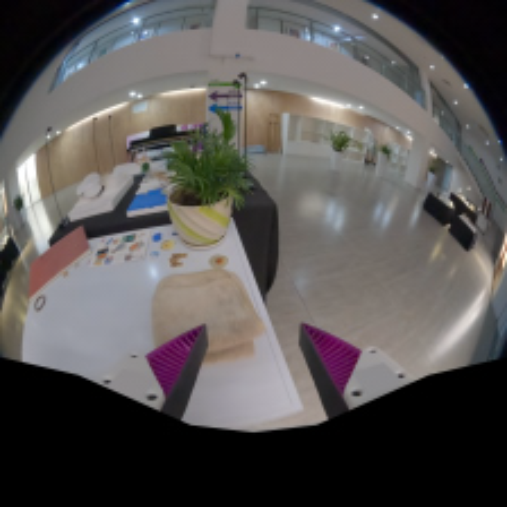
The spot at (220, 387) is 0.000 meters above the tabletop.
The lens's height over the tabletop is 0.352 meters.
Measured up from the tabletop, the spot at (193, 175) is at 0.215 meters.
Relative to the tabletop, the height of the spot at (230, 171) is 0.221 meters.
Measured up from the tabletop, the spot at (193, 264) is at 0.000 meters.
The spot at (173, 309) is 0.032 meters above the tabletop.
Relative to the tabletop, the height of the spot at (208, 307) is 0.045 meters.
